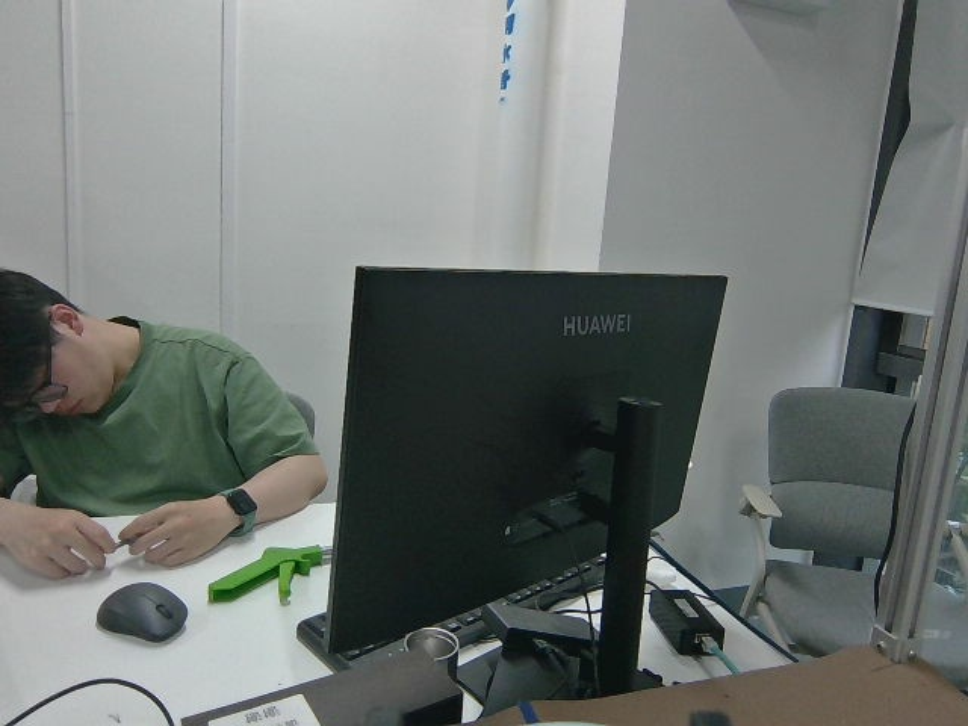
Not the length, the width: how wide is the mouse?
(a) 6.5 centimeters (b) 14.8 centimeters (c) 9.8 centimeters
=> (a) 6.5 centimeters
longest dimension the mouse
(a) 9.7 centimeters (b) 14.5 centimeters (c) 6.4 centimeters
=> (a) 9.7 centimeters
Range to the black monitor?
(a) 90.5 centimeters (b) 38.7 centimeters (c) 138.4 centimeters (d) 59.2 centimeters
=> (d) 59.2 centimeters
How far is the mouse from me, looking through this camera?
(a) 79.2 centimeters (b) 813.0 centimeters (c) 374.0 centimeters (d) 172.1 centimeters
=> (a) 79.2 centimeters
